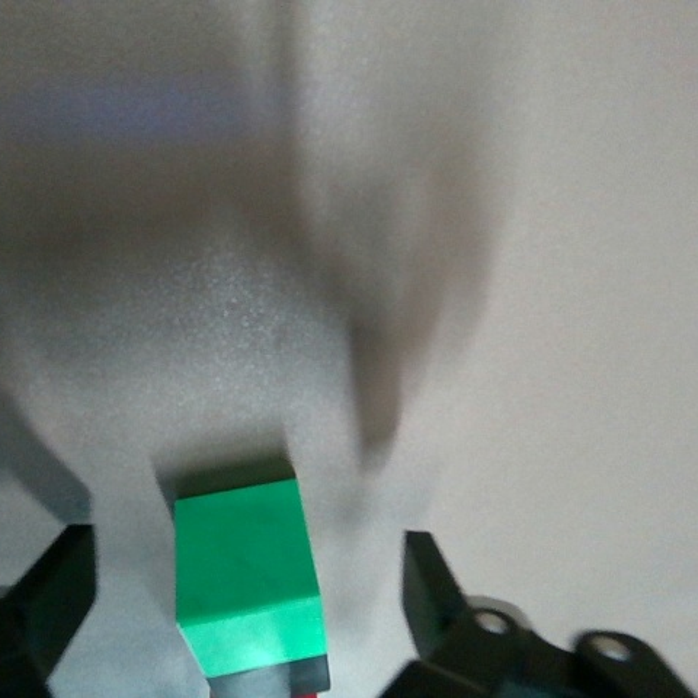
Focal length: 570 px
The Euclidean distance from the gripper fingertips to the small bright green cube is four centimetres.
